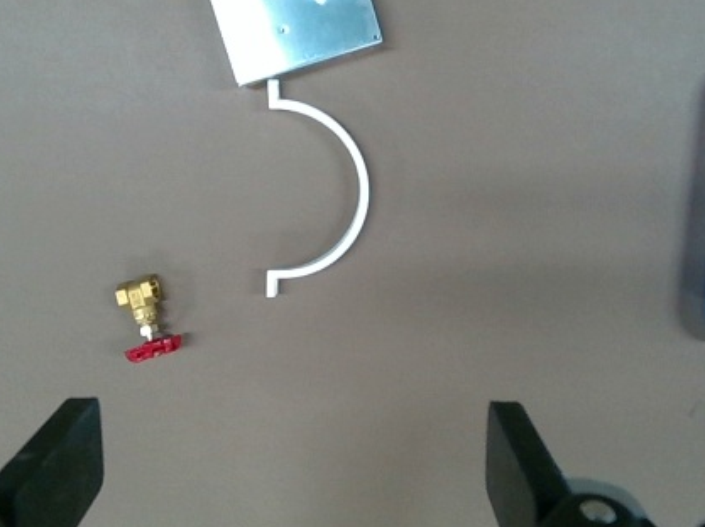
Input: Am I to the right of the metal plate located at 293,9, meaning I should slide left?
[1] Yes
[2] No
Output: 1
Input: Give the depth of the metal plate located at 293,9 relative to the camera.
[1] 28.2 centimetres
[2] 55.6 centimetres
[3] 14.3 centimetres
[4] 7.3 centimetres
Output: 2
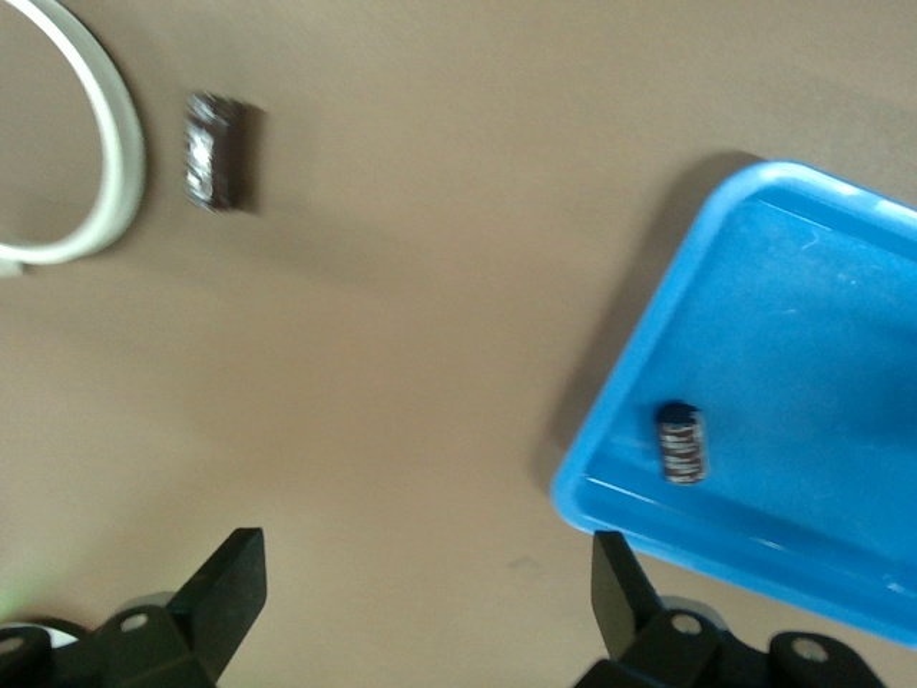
Input: Am I to the right of the dark brown electrolytic capacitor located at 215,125, meaning I should slide left?
[1] No
[2] Yes
Output: 2
Input: Give the depth of the dark brown electrolytic capacitor located at 215,125 relative to the camera.
[1] 30.4 centimetres
[2] 57.2 centimetres
[3] 16.1 centimetres
[4] 107.9 centimetres
Output: 1
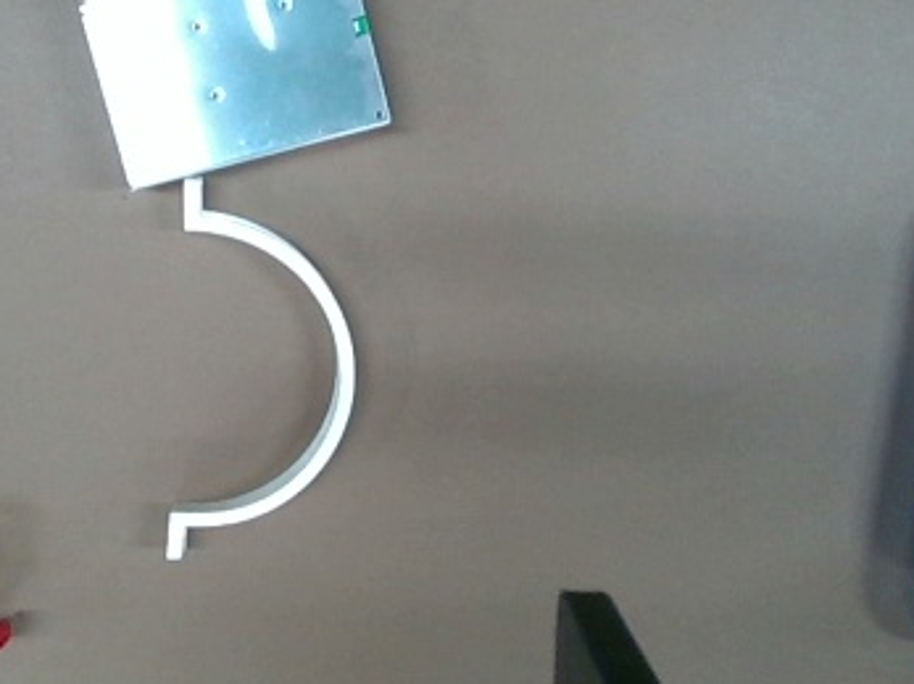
Input: Am I to the right of the metal plate located at 233,53, meaning I should slide left?
[1] No
[2] Yes
Output: 2
Input: Give the depth of the metal plate located at 233,53 relative to the camera.
[1] 48.5 centimetres
[2] 99.5 centimetres
Output: 1
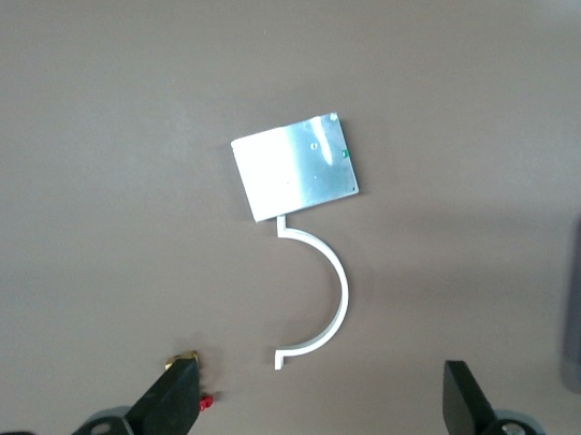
Input: Am I to the right of the metal plate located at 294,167, meaning I should slide left?
[1] No
[2] Yes
Output: 2
Input: Give the depth of the metal plate relative to the camera.
[1] 21.3 centimetres
[2] 75.4 centimetres
[3] 32.5 centimetres
[4] 49.5 centimetres
Output: 4
